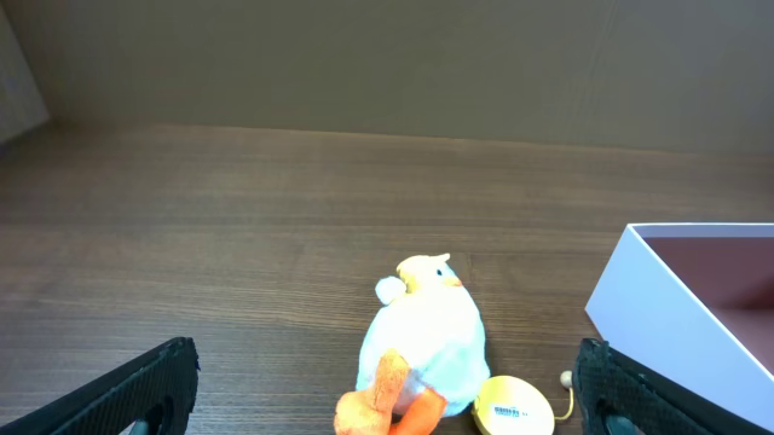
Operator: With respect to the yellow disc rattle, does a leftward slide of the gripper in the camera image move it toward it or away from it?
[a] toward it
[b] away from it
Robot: b
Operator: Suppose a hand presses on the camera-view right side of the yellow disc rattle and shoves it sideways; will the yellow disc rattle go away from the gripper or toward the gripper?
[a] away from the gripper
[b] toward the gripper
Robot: b
